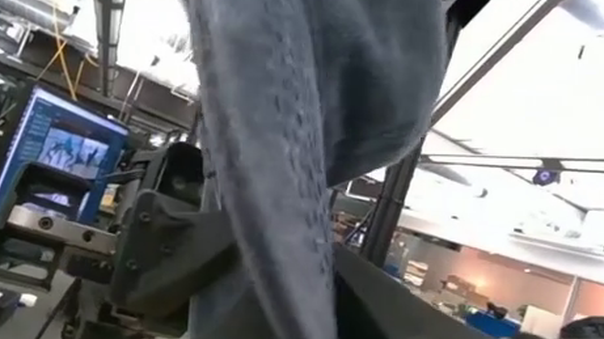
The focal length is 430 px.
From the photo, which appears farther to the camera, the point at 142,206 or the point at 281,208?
the point at 142,206

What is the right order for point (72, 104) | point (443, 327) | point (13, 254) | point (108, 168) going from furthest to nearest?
1. point (108, 168)
2. point (72, 104)
3. point (13, 254)
4. point (443, 327)

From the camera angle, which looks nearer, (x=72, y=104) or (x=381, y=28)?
(x=381, y=28)

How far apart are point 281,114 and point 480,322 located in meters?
4.10

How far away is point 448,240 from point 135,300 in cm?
519.0

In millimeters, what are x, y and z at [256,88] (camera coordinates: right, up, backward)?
(-8, 14, -73)

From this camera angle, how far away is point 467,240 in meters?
4.97

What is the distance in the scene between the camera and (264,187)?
0.07m

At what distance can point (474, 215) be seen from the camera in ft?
16.42

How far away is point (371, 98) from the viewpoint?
118mm

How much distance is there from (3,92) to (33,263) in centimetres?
565.6

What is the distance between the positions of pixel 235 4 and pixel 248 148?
2.5 centimetres

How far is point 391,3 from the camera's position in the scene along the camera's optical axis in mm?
118

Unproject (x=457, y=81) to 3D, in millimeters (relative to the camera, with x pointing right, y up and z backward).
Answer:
(233, 132, -663)

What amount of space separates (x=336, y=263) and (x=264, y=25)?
4.9cm

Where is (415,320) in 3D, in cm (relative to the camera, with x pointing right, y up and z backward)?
(1.7, -2.3, -6.5)

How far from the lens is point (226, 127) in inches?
2.76

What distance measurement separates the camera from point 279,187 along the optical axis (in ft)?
0.24

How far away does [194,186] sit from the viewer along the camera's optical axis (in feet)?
0.87

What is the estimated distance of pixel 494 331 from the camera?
3.57 metres

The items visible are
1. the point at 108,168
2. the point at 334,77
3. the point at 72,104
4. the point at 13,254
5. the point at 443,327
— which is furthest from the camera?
the point at 108,168

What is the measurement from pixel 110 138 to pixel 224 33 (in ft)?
4.56

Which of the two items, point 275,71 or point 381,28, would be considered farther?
point 381,28
